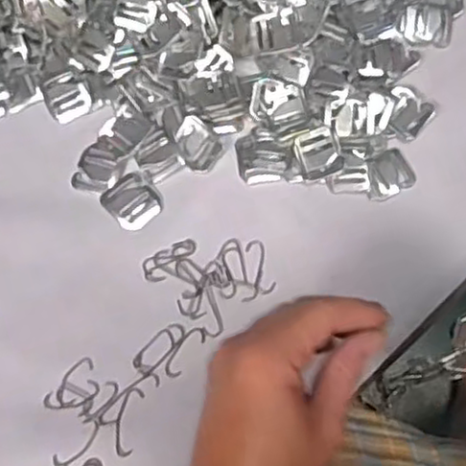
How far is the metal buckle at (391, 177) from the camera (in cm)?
47.5
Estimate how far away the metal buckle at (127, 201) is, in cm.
46.3
